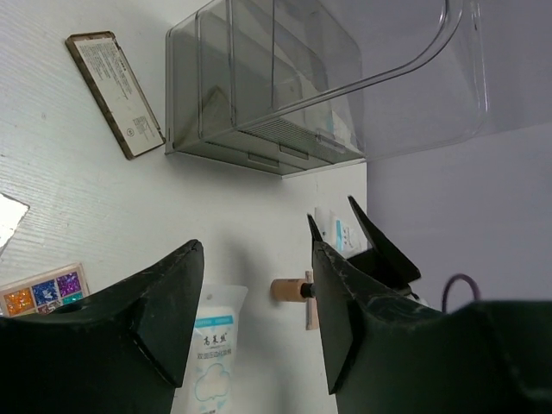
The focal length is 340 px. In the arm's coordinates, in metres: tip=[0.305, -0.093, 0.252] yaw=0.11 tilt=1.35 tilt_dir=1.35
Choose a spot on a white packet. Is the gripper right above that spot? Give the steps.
White packet: pixel (203, 394)
Where the gripper would land: (32, 275)
Offset right in the image ≈ 0.173 m
Offset up in the image ≈ -0.116 m
Image right, in the arm's axes = (cos(yaw), sin(yaw)) = (cos(0.11), sin(0.11)) = (0.994, 0.110)
Image up, in the arm's axes = (-sin(yaw), cos(yaw)) = (-0.110, 0.994)
Move = offset right · image right + offset up · image up = 0.173 · (0.994, 0.110) + (-0.116) · (-0.110, 0.994) = (0.185, -0.096) m
Target = tip + move = (0.305, -0.093) + (0.185, -0.096) = (0.490, -0.189) m
Distance to move = √(0.185² + (-0.096)²) = 0.208 m
Lined up (within 0.02 m)? 0.208 ≥ 0.02, so no
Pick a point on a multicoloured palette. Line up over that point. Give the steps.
Multicoloured palette: pixel (45, 292)
Where the gripper would land: (32, 275)
Offset right in the image ≈ 0.011 m
Offset up in the image ≈ -0.013 m
Image right, in the arm's axes = (cos(yaw), sin(yaw)) = (cos(0.11), sin(0.11)) = (0.994, 0.110)
Image up, in the arm's axes = (-sin(yaw), cos(yaw)) = (-0.110, 0.994)
Move = offset right · image right + offset up · image up = 0.011 · (0.994, 0.110) + (-0.013) · (-0.110, 0.994) = (0.012, -0.012) m
Target = tip + move = (0.305, -0.093) + (0.012, -0.012) = (0.317, -0.105) m
Distance to move = √(0.012² + (-0.012)²) = 0.017 m
Lined up to begin with (within 0.02 m)? 0.017 < 0.02, so yes
